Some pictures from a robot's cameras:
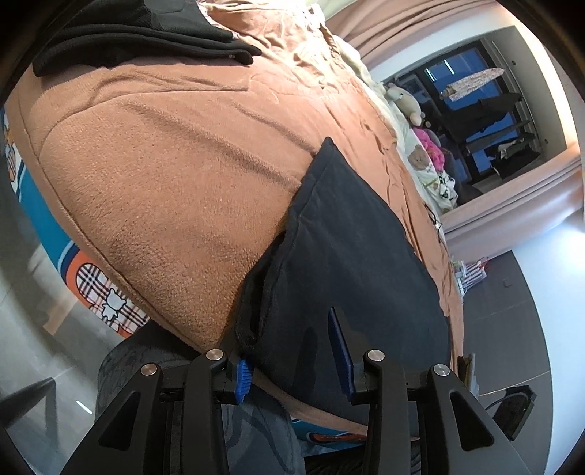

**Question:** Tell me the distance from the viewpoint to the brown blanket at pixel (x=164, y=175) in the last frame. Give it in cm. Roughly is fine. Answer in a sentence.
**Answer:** Looking through the camera, the brown blanket at pixel (x=164, y=175) in the last frame is about 10 centimetres away.

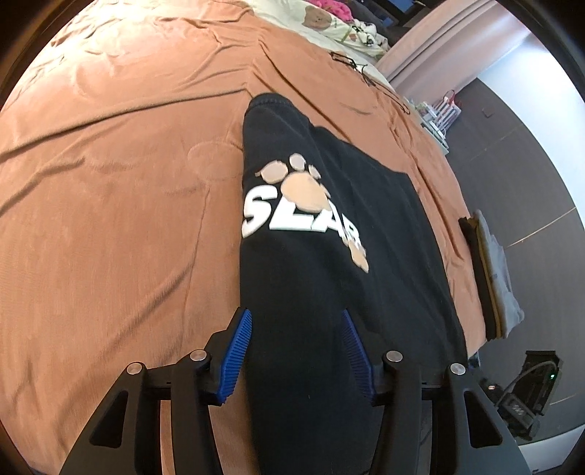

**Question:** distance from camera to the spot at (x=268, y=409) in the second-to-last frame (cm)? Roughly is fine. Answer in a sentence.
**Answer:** The camera sees the spot at (x=268, y=409) in the second-to-last frame at a depth of 11 centimetres.

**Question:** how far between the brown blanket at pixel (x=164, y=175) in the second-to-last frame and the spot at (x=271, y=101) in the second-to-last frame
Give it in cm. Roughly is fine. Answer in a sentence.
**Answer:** Measured in 3D, the distance from the brown blanket at pixel (x=164, y=175) in the second-to-last frame to the spot at (x=271, y=101) in the second-to-last frame is 21 centimetres.

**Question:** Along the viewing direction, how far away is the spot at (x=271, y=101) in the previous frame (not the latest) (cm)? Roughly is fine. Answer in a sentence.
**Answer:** From the lens, the spot at (x=271, y=101) in the previous frame (not the latest) is about 24 centimetres away.

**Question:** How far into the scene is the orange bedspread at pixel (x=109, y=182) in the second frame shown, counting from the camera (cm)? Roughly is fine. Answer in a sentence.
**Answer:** The distance between the camera and the orange bedspread at pixel (x=109, y=182) in the second frame shown comes out to 11 centimetres.

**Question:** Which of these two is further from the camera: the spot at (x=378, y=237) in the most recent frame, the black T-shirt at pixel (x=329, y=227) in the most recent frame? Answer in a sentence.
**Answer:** For the spot at (x=378, y=237) in the most recent frame versus the black T-shirt at pixel (x=329, y=227) in the most recent frame, the deeper object is the spot at (x=378, y=237) in the most recent frame.

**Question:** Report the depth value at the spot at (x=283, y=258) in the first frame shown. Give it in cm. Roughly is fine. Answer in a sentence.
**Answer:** The camera is separated from the spot at (x=283, y=258) in the first frame shown by 13 centimetres.

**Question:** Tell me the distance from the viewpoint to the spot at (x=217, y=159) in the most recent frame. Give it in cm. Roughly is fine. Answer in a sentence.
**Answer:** The estimated depth of the spot at (x=217, y=159) in the most recent frame from the camera is 18 centimetres.

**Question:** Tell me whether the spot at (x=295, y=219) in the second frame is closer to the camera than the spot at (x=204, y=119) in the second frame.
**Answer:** yes

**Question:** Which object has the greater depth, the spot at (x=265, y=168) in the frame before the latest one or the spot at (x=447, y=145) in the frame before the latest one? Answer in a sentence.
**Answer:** Between the spot at (x=447, y=145) in the frame before the latest one and the spot at (x=265, y=168) in the frame before the latest one, the one that lies farther from the camera is the spot at (x=447, y=145) in the frame before the latest one.

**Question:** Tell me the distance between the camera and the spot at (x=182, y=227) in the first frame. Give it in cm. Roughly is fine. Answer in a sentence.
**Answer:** The range from the camera to the spot at (x=182, y=227) in the first frame is 10 centimetres.

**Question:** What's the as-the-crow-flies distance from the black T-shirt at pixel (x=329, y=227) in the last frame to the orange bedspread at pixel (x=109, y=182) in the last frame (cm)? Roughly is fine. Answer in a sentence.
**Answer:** The distance of the black T-shirt at pixel (x=329, y=227) in the last frame from the orange bedspread at pixel (x=109, y=182) in the last frame is about 16 centimetres.

